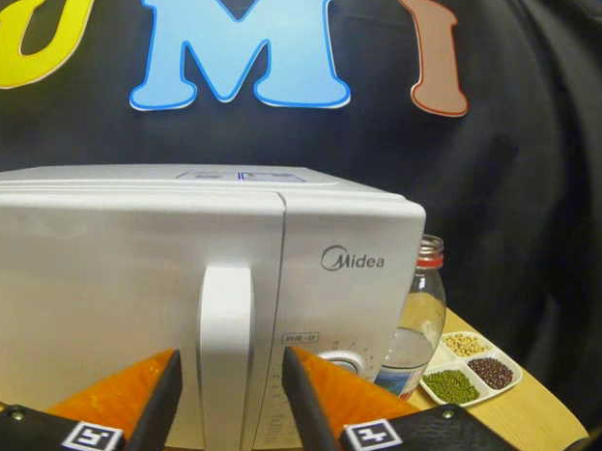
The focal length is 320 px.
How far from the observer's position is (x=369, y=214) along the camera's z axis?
0.134m

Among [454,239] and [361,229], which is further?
[454,239]

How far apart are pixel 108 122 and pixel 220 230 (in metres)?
0.445

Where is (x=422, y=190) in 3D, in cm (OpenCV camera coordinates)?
(21.4, -6.7, 51.9)

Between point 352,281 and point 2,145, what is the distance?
2.123 ft

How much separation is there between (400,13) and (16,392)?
0.788 meters

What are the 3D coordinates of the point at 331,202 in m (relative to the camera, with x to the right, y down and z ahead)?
(0.013, -0.011, 0.132)

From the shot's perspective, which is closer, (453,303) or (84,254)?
(84,254)

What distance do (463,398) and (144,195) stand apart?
0.366 m

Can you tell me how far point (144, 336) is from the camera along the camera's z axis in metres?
0.130

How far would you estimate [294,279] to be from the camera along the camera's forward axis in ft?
0.446

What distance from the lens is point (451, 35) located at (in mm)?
456

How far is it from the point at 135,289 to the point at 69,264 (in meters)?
0.035

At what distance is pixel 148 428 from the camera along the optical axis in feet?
0.231

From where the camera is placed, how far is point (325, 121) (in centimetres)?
46.7

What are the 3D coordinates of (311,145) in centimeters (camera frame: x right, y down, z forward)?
(2.0, -14.0, 47.3)

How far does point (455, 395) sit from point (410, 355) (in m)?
0.166

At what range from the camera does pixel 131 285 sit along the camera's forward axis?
0.122 meters

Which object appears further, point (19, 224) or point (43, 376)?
point (43, 376)

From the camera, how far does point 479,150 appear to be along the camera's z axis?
0.511m

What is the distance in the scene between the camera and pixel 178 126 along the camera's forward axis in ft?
1.434

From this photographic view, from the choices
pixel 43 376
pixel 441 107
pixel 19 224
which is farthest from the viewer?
pixel 441 107

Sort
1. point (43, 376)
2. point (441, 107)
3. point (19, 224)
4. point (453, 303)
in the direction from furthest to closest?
point (453, 303) > point (441, 107) > point (43, 376) > point (19, 224)
